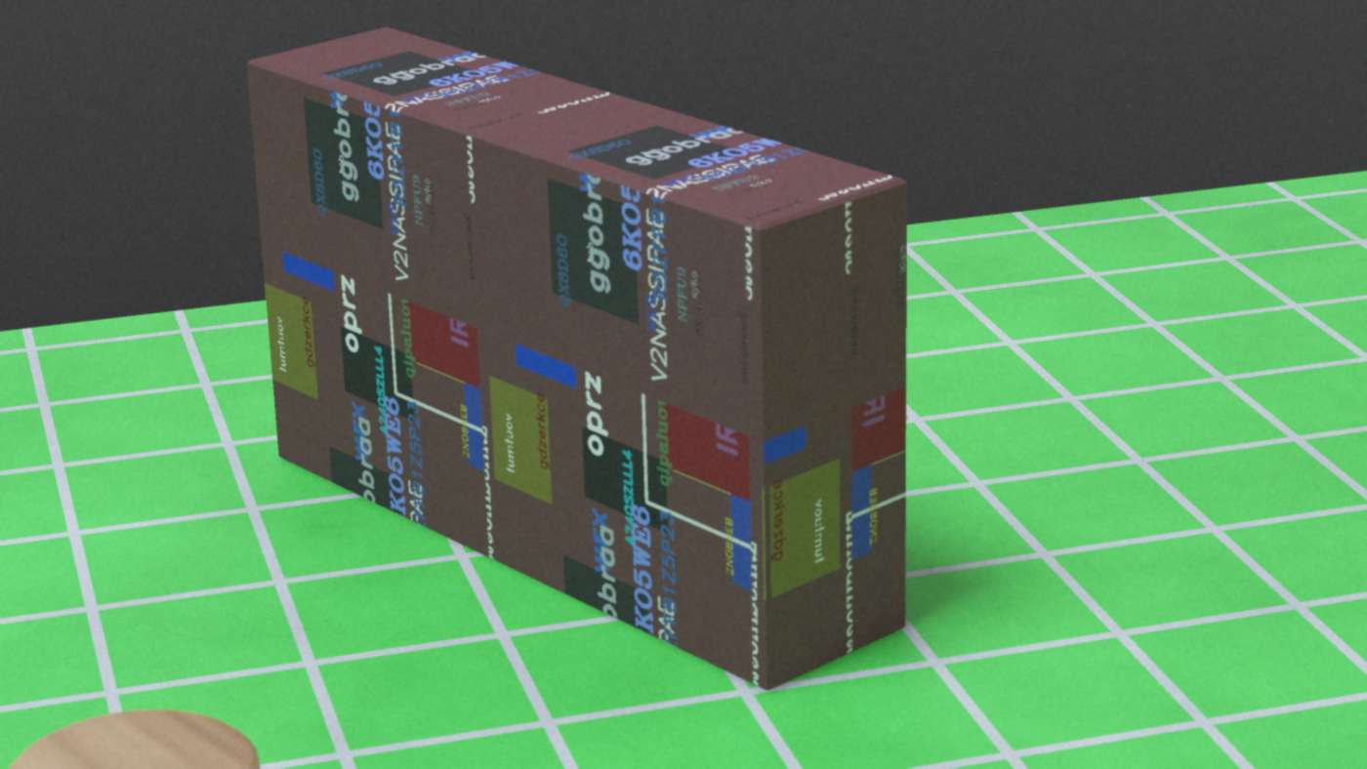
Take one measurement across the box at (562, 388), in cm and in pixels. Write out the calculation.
Real size ~ 10.4 cm
Edge pixels: (510, 567), (647, 103)
Size in the image = sqrt((647 - 510)**2 + (567 - 103)**2) = 484 px
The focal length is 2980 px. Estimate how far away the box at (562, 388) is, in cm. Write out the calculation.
Distance = focal length * real size / size in the image = 2980 * 10.4 / 484 = 64.0 cm
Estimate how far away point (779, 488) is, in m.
0.572
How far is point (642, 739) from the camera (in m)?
0.570
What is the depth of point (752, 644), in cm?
58.5
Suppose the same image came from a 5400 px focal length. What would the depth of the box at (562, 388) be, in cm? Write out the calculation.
Distance = focal length * real size / size in the image = 5400 * 10.4 / 484 = 116.0 cm
